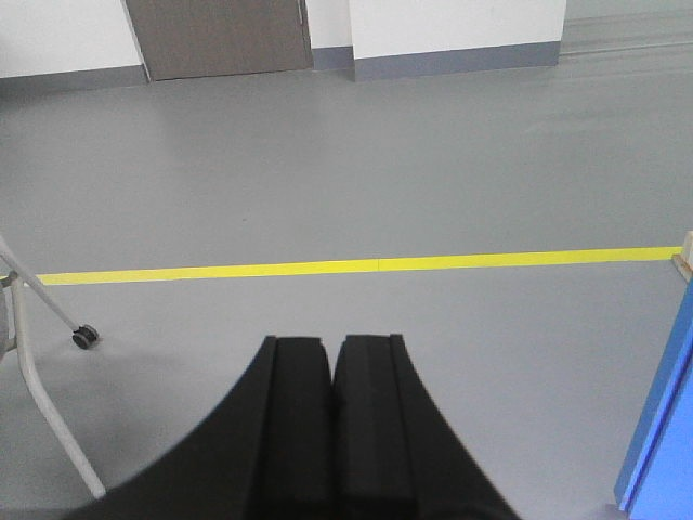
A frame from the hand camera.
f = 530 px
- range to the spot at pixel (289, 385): 11 cm
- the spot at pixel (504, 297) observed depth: 135 cm
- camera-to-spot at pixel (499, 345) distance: 123 cm
